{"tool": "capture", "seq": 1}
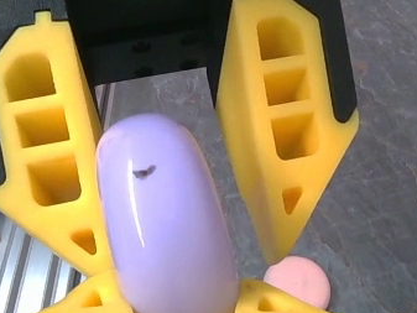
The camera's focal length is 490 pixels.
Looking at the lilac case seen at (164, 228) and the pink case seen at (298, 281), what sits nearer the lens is the lilac case.
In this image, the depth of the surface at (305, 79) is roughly 11.3 cm.
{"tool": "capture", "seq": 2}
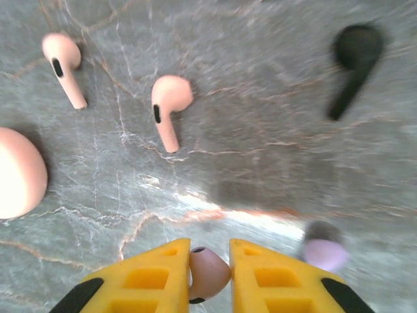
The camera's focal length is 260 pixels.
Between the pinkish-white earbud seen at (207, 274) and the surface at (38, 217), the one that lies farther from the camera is the surface at (38, 217).
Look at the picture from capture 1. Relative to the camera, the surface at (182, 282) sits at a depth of 7.5 cm.
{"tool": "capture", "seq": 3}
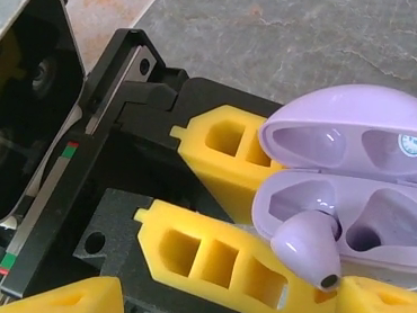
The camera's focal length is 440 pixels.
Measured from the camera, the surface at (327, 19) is 43.4 cm away.
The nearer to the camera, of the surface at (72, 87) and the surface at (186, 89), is the surface at (72, 87).
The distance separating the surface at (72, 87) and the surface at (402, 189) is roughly 8.1 cm.
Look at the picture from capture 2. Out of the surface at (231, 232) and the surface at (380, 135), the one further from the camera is the surface at (231, 232).
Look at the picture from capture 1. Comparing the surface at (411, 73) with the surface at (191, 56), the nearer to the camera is the surface at (191, 56).
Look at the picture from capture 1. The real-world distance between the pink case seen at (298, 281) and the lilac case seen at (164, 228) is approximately 31.0 cm.
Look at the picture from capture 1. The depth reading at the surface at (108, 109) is 51.6 cm.
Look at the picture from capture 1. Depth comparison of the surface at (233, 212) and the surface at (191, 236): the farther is the surface at (233, 212).
